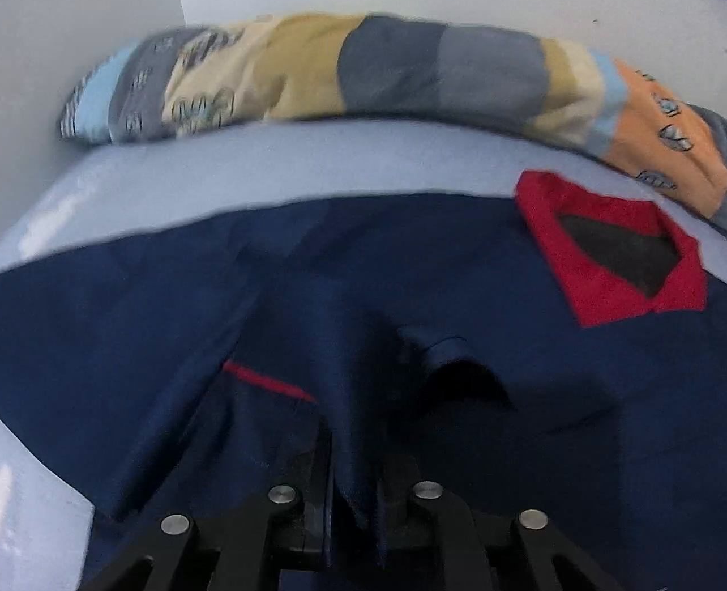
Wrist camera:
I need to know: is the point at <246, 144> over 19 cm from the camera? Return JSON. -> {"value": true}
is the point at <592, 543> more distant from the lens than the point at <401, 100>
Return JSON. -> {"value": false}
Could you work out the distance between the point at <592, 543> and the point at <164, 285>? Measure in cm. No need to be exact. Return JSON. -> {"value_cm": 28}
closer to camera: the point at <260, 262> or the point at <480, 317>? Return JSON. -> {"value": "point at <480, 317>"}
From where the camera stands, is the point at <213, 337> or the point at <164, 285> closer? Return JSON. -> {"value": "point at <213, 337>"}
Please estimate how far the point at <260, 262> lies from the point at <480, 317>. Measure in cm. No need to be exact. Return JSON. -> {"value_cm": 13}
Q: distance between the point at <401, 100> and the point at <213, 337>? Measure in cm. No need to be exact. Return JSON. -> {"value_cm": 31}
